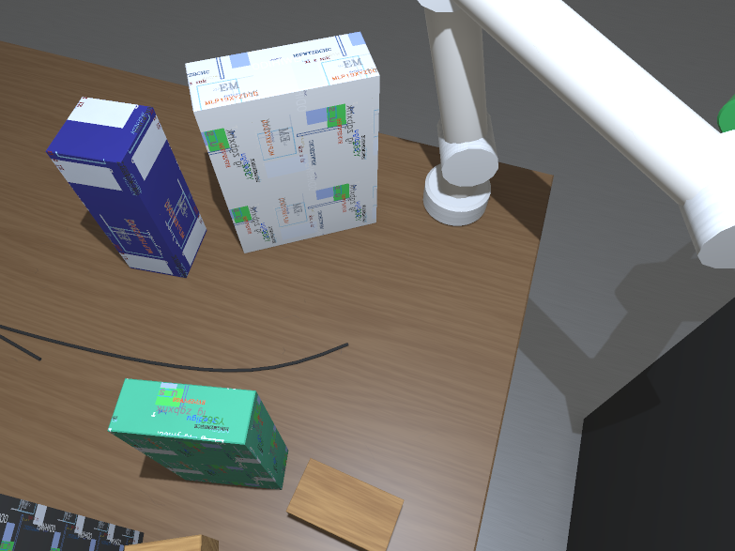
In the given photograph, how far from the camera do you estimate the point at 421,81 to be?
194.6 centimetres

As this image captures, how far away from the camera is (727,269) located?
154.3 cm

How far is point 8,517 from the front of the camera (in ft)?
0.966

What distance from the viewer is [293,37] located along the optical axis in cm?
207.2

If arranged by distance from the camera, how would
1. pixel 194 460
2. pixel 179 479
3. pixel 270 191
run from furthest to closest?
1. pixel 270 191
2. pixel 179 479
3. pixel 194 460

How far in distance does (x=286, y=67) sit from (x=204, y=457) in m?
0.325

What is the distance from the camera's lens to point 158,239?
54.2cm

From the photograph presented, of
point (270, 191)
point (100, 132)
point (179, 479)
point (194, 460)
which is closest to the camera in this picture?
point (194, 460)

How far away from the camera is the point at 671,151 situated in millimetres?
332

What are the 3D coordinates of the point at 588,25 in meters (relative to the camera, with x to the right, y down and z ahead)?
(0.145, -0.165, 0.356)

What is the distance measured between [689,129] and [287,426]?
409 mm

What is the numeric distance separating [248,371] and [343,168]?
0.227 metres

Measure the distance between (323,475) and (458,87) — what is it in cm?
36.3

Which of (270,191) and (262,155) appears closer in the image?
(262,155)

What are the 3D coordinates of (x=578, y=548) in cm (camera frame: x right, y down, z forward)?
(43.3, 56.0, 110.9)

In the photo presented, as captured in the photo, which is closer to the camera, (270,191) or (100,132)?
(100,132)

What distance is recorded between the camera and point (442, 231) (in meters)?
0.639

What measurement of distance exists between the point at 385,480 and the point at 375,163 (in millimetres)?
309

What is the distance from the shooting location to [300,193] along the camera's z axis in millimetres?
562

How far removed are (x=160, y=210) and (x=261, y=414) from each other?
0.248 meters

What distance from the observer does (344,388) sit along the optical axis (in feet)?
1.778

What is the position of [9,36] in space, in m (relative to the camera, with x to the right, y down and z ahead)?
(-1.381, -0.924, 2.075)
